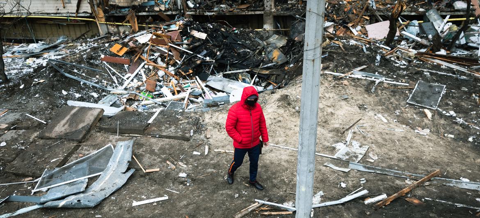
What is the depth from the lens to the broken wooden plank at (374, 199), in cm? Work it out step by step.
Edge pixels: (364, 202), (386, 195)
Physical size across the line of sight ≈ 37.0 cm
Size in the image = √((386 - 364)² + (202 - 195)²) = 23 px
Focal length ≈ 290 px
Distance = focal length × physical size / size in the image = 290 × 37.0 / 23 = 466.5 cm
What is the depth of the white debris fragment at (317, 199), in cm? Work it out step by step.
Edge pixels: (312, 202), (324, 194)
Physical size across the line of sight ≈ 22.7 cm
Size in the image = √((324 - 312)² + (202 - 194)²) = 14 px
Distance = focal length × physical size / size in the image = 290 × 22.7 / 14 = 470.2 cm
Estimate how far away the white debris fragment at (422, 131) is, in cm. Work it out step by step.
Edge pixels: (414, 130), (429, 132)
Physical size across the line of sight ≈ 35.0 cm
Size in the image = √((429 - 414)² + (132 - 130)²) = 15 px
Distance = focal length × physical size / size in the image = 290 × 35.0 / 15 = 676.7 cm
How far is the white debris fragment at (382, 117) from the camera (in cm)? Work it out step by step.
Edge pixels: (374, 115), (388, 122)
Physical size across the line of sight ≈ 37.8 cm
Size in the image = √((388 - 374)² + (122 - 115)²) = 16 px
Distance = focal length × physical size / size in the image = 290 × 37.8 / 16 = 685.1 cm
